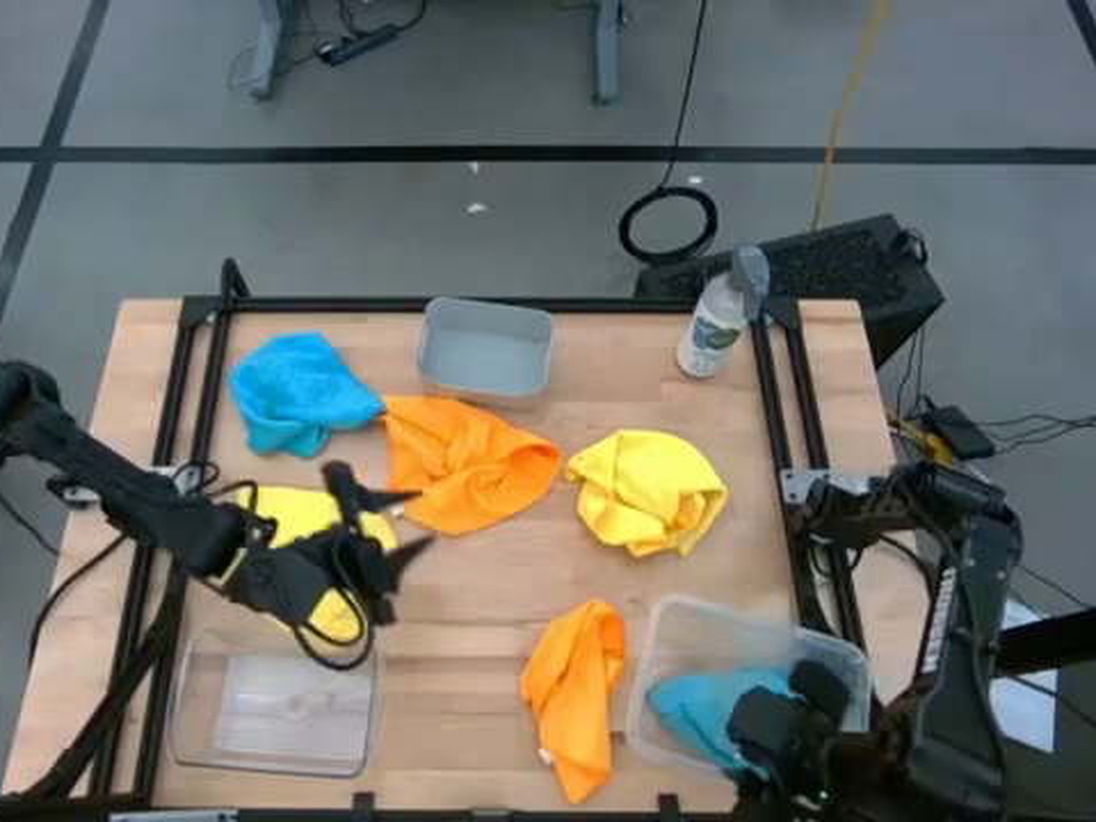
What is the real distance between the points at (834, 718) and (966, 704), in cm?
18.0
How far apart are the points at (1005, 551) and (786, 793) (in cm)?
27.4
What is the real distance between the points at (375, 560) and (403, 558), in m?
0.090
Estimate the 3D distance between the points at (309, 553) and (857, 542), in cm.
64.1
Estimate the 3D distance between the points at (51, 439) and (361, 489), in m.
0.287
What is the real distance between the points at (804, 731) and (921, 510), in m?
0.215
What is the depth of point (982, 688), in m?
0.518
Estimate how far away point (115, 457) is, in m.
0.679
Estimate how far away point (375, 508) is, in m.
0.754
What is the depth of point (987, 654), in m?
0.529
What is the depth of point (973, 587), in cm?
55.1
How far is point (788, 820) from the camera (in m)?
0.633
